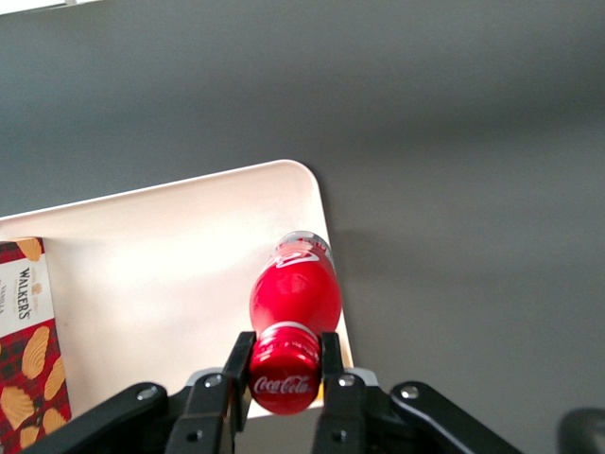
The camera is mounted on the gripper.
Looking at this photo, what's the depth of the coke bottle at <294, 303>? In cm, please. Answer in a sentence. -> The camera is separated from the coke bottle at <294, 303> by 16.3 centimeters.
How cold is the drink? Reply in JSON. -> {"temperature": null, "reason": "can't tell from the photo"}
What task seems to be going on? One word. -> Grasping
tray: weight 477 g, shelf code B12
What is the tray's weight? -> The tray weighs 477 g.
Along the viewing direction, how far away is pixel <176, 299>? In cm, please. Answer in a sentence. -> The range from the camera to pixel <176, 299> is 39.0 centimeters.
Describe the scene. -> A black gripper is around the cap end of a red Coca-Cola bottle, at the edge of a pale tray. A red Walkers box with pictures of shell-shaped biscuits is at the left. The surface around the tray is plain and grey.
